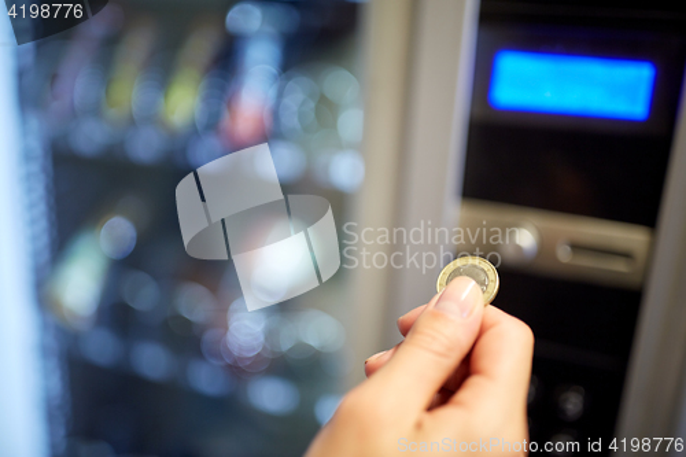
In terms of distance to the camera, which is greater: pixel x=397, y=125 or the silver and gold coin at pixel x=472, y=272?
Answer:
Pixel x=397, y=125
Depth to pixel x=495, y=369, please. Use cm. No need to be exact. Don't use digits.
Answer:
Twenty-three centimetres
Estimate the distance from the camera to pixel x=616, y=187. Use cm. No need to be exact. Don't use digits.
Answer:
Thirty centimetres
From the silver and gold coin at pixel x=472, y=272, how far is pixel x=616, y=187, in cm? No need to be exact. Don't use digits.
Answer:
Nine centimetres
Give me the depth of pixel x=452, y=109. Use cm. No need to be exact. Don't use digits.
Answer:
Thirty-two centimetres
Measure how far pixel x=495, y=369 and pixel x=397, y=125 are from each other. Use cm. No need to be exact. Don't use digits.
Answer:
Fifteen centimetres
